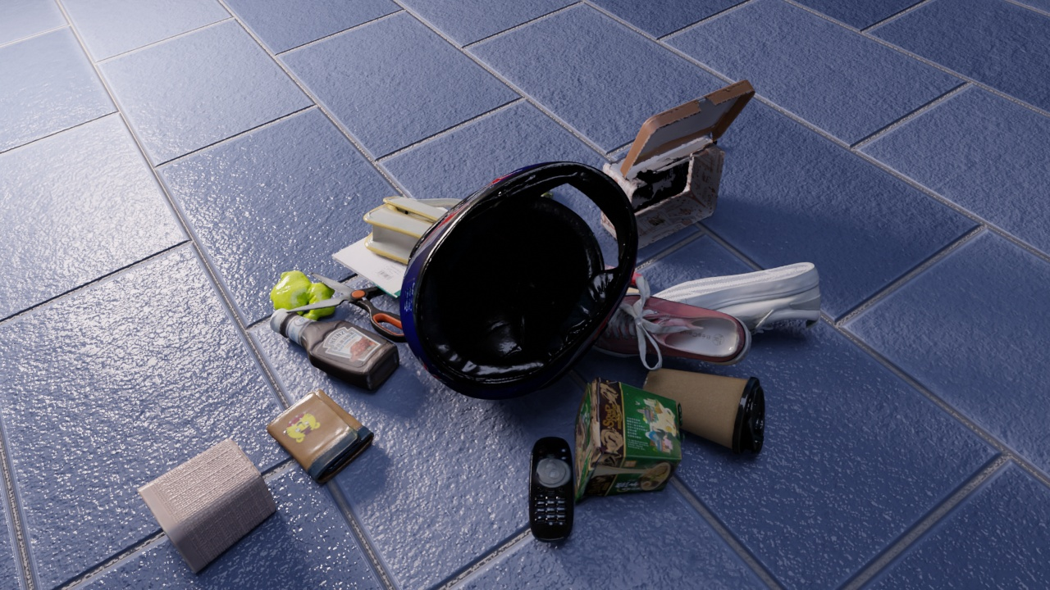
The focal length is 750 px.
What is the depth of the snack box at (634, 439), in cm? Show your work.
Endpoints: (600, 378), (600, 495)
Physical size ≈ 13.6 cm
Size in the image = 495 − 378 = 117 px
Depth = focal length × physical size / size in the image = 750 × 13.6 / 117 = 87.2 cm
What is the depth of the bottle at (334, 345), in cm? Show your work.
Endpoints: (271, 317), (394, 372)
Physical size ≈ 18.6 cm
Size in the image = √((394 − 271)² + (372 − 317)²) = 135 px
Depth = focal length × physical size / size in the image = 750 × 18.6 / 135 = 103.3 cm
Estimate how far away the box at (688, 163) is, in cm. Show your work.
Endpoints: (604, 165), (754, 93)
Physical size ≈ 24.2 cm
Size in the image = √((754 − 604)² + (165 − 93)²) = 166 px
Depth = focal length × physical size / size in the image = 750 × 24.2 / 166 = 109.3 cm
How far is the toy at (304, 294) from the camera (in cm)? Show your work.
Endpoints: (270, 291), (335, 310)
Physical size ≈ 10.0 cm
Size in the image = √((335 − 270)² + (310 − 291)²) = 68 px
Depth = focal length × physical size / size in the image = 750 × 10.0 / 68 = 110.3 cm
